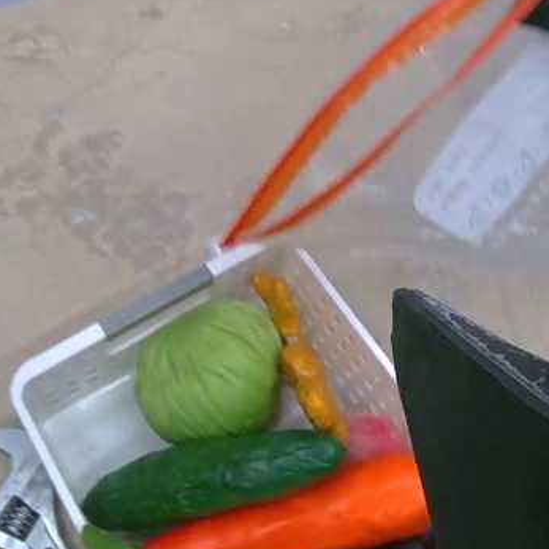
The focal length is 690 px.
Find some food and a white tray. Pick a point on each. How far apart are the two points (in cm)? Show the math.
Food: pixel (208, 477), depth ≈ 37.5 cm
White tray: pixel (73, 386), depth ≈ 44.9 cm
Difference in the image plane ≈ 9.4 cm
Depth difference = 44.9 - 37.5 = 7.4 cm
Total distance = √(difference in the image plane² + depth difference²) = √(9.4² + 7.4²) = 12.0 cm
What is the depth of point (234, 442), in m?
0.382
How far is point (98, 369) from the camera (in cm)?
45.3
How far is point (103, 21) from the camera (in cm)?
66.6
